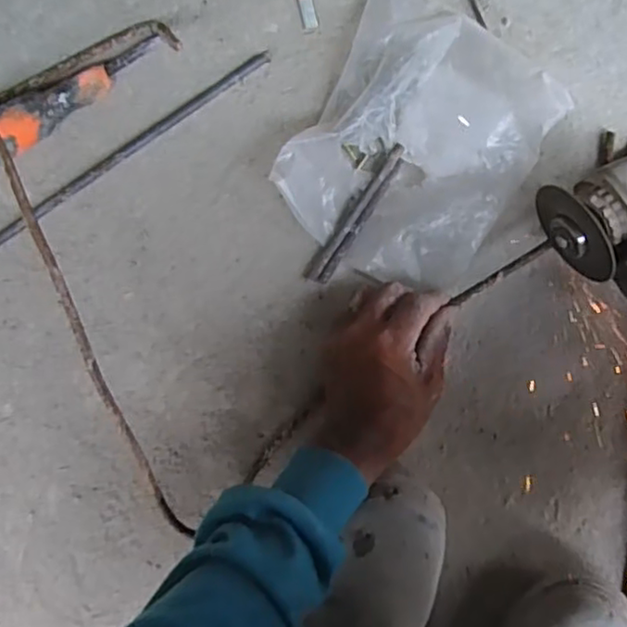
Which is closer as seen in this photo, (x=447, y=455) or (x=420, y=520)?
(x=420, y=520)

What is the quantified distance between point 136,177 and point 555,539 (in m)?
0.418

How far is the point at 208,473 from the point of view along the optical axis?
1.623 feet

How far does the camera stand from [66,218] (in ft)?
1.553

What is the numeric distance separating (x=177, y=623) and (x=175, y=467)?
0.162 meters

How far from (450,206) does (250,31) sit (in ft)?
0.658

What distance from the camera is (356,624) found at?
1.459 ft

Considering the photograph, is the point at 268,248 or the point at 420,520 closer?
the point at 420,520

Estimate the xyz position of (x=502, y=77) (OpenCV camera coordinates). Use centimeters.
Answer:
(13.4, -16.8, 44.1)

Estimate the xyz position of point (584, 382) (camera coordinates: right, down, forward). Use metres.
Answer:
(0.207, 0.052, 0.492)

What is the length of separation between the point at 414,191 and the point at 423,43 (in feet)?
0.346

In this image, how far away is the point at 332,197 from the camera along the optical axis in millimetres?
475

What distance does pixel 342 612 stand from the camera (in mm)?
450

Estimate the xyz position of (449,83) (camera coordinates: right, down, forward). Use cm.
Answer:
(9.9, -16.8, 45.4)

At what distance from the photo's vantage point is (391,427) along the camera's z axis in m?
0.421

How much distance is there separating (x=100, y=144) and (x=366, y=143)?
20.1 centimetres

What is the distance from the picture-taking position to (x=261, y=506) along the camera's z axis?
0.388 m

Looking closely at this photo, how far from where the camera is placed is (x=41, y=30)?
0.467 m

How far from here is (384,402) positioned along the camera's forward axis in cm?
42.0

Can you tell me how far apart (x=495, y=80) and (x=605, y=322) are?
0.187 meters
